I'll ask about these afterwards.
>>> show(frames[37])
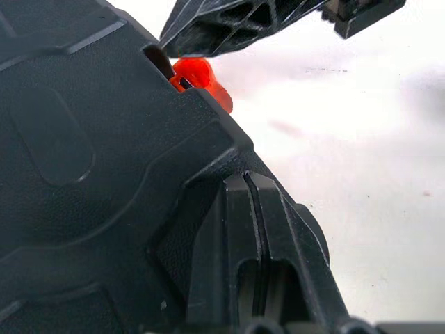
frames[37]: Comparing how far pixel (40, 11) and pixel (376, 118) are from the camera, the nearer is pixel (40, 11).
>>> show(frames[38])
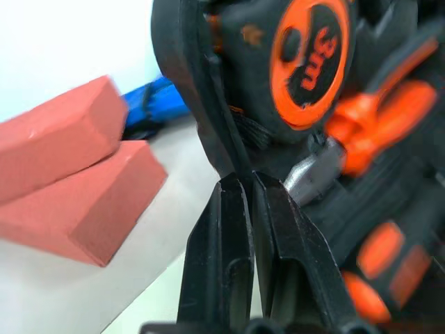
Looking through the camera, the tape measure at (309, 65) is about 3 in away.
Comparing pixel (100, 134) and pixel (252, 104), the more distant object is pixel (100, 134).
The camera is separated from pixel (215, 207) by 3 in.
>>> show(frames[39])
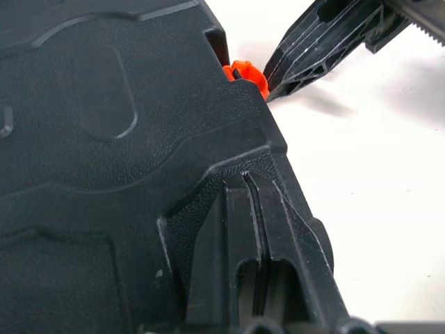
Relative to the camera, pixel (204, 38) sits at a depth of 5 in.
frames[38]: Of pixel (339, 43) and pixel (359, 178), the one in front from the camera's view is pixel (339, 43).
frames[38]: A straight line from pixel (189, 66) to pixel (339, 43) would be 2 in long.
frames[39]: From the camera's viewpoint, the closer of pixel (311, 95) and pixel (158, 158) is pixel (158, 158).
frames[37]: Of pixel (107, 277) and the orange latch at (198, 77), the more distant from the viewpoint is the orange latch at (198, 77).
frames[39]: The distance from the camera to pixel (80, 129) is 4 in.
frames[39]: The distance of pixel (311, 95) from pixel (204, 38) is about 3 in.
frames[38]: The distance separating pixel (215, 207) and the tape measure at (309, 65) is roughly 2 in.
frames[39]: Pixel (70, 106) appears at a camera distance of 4 in.
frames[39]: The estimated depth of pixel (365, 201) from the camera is 6 in.
